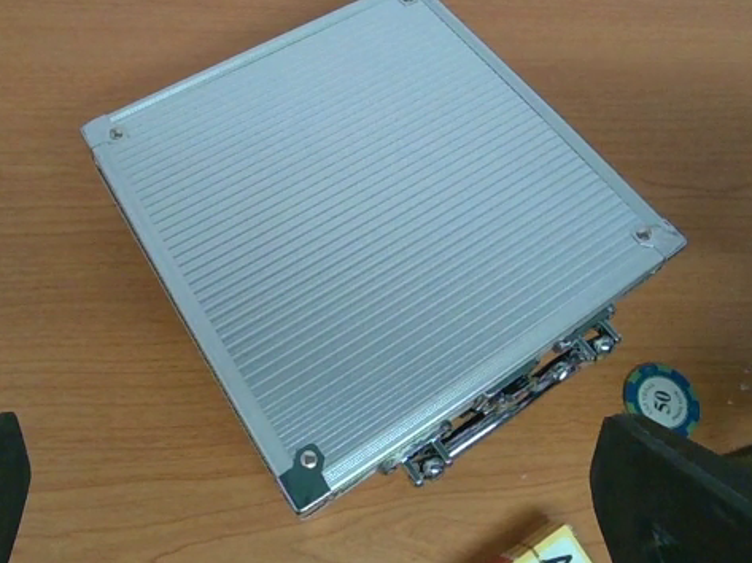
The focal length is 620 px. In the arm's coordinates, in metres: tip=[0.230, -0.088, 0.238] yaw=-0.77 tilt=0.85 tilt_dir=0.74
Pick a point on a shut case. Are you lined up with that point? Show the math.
Shut case: pixel (376, 242)
Spot straight below the gripper: (282, 482)
Gap right in the picture: about 0.039 m
Gap up in the picture: about 0.099 m
Picture right, in the arm's axes = (cos(yaw), sin(yaw)) = (cos(-0.77), sin(-0.77)) = (0.718, -0.696)
Picture up, in the arm's axes = (-sin(yaw), cos(yaw)) = (0.696, 0.718)
Move = gap right * picture right + gap up * picture up = 0.039 * (0.718, -0.696) + 0.099 * (0.696, 0.718) = (0.097, 0.044) m
Target = tip + move = (0.230, -0.088) + (0.097, 0.044) = (0.327, -0.044) m
Length of the move = sqrt(0.097^2 + 0.044^2) = 0.107 m
Lined up (within 0.02 m)? 0.107 >= 0.02, so no
